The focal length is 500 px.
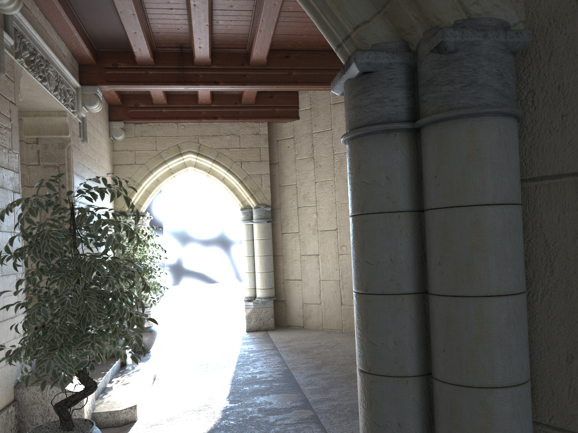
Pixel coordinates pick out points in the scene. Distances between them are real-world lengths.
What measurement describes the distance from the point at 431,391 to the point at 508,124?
2.49 feet

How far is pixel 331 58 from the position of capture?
18.2 feet

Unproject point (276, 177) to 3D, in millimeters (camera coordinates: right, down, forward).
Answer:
(-176, -900, 7258)

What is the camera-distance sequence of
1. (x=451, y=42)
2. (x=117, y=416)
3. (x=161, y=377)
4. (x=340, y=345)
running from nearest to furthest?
(x=451, y=42), (x=117, y=416), (x=161, y=377), (x=340, y=345)

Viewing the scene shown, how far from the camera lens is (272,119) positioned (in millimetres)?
6944

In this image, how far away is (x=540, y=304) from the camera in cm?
138

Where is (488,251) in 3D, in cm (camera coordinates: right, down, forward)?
(50, 3, 126)

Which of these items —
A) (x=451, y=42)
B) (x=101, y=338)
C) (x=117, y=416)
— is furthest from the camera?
(x=117, y=416)

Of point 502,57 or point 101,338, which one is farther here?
point 101,338

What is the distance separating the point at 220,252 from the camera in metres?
8.80

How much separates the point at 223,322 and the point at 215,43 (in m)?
4.37

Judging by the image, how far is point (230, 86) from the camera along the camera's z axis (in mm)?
5396

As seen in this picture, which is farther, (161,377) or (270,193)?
(270,193)

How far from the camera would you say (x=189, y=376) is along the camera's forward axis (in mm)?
4717

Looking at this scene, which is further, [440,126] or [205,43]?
[205,43]

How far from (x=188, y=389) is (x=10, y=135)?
2409mm

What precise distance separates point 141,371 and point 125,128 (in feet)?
11.9

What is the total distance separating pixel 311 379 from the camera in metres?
4.43

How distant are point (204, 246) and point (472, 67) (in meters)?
7.76

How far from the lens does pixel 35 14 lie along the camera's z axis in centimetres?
390

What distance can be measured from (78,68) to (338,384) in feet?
13.3

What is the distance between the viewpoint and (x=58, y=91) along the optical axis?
433cm

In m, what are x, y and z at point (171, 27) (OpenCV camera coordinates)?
(-1.12, -2.04, 4.80)
